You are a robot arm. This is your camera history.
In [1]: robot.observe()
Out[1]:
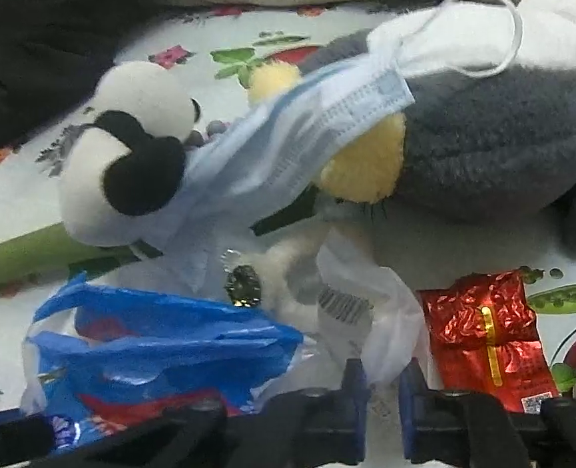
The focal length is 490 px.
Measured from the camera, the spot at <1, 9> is 40.8 centimeters away.
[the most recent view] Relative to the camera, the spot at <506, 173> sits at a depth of 19.3 centimeters.
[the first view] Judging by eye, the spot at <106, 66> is 48.3 centimeters from the camera.
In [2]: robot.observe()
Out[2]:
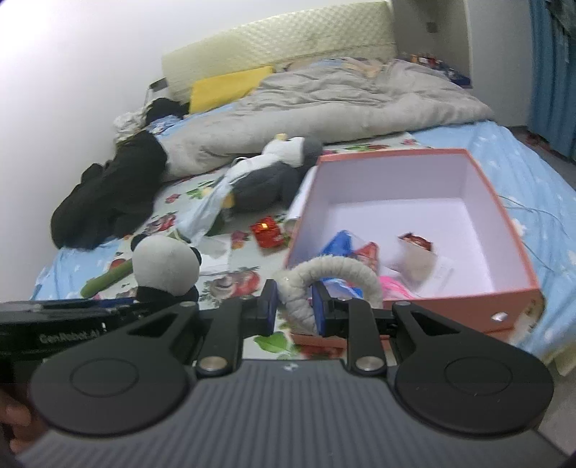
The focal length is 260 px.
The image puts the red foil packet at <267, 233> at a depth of 55.3 centimeters.
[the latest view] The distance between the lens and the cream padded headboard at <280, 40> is 166.2 centimeters.
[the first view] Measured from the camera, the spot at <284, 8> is 52.5 centimeters away.
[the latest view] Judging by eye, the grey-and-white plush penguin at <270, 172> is 57.7 centimeters from the camera.
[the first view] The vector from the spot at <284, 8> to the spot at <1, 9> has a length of 31.7 centimeters.
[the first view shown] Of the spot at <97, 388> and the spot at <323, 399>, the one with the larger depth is the spot at <97, 388>.
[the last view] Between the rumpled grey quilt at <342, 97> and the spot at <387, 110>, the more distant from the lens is the rumpled grey quilt at <342, 97>.
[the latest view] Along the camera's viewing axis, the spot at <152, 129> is 165.4 centimeters out.
